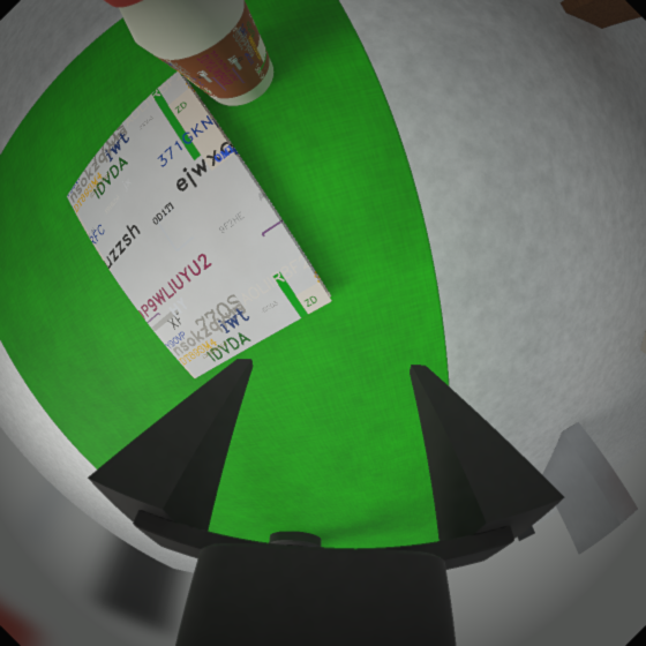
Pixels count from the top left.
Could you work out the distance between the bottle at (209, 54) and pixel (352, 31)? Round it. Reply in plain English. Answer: Estimated: 0.11 m.
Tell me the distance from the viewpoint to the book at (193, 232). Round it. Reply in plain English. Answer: The book at (193, 232) sits about 0.15 m away.
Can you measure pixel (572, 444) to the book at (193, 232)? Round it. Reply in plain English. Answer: ~2.17 m
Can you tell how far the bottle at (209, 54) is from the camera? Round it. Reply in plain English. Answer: I'd say 0.06 m.
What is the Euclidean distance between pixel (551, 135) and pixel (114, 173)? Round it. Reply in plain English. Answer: I'd say 1.21 m.
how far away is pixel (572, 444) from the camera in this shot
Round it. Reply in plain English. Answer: Its depth is about 1.15 m.
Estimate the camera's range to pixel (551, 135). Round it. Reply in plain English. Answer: The depth is 0.58 m.
